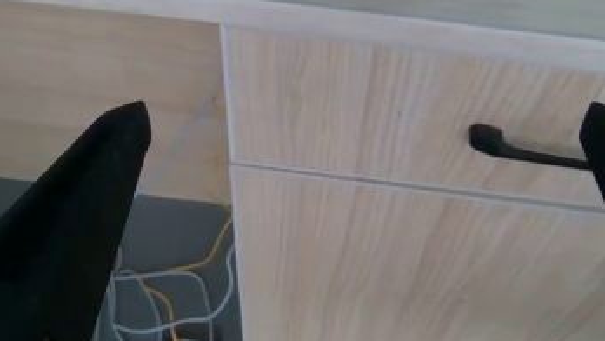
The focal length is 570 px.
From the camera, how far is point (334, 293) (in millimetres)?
591

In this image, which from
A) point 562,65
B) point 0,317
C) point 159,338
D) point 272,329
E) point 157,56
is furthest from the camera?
point 159,338

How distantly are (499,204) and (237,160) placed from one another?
0.206 m

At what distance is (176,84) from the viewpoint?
107.6 centimetres

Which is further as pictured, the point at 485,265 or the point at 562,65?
the point at 485,265

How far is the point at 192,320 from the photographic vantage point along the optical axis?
1.208m

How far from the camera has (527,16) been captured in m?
0.322

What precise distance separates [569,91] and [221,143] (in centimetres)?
90.9

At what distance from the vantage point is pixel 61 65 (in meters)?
1.069

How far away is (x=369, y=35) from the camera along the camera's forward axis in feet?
1.066

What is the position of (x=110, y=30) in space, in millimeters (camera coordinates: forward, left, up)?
(992, 330, 242)

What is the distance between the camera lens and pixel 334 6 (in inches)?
12.60

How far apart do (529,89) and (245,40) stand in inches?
6.96

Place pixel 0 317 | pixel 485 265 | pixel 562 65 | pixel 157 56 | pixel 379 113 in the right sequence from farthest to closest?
pixel 157 56 > pixel 485 265 > pixel 379 113 > pixel 562 65 > pixel 0 317

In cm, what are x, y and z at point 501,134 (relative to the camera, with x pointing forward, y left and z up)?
(37.7, -13.3, 2.4)

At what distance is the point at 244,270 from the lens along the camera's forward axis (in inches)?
22.66

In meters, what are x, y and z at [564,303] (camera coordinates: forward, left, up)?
(0.554, -0.255, -0.129)

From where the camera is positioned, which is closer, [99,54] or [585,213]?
[585,213]

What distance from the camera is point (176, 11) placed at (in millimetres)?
330

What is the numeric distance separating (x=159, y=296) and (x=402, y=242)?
857 millimetres

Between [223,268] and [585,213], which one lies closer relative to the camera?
[585,213]

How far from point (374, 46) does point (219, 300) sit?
98.4 centimetres

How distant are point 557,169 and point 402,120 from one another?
121 millimetres
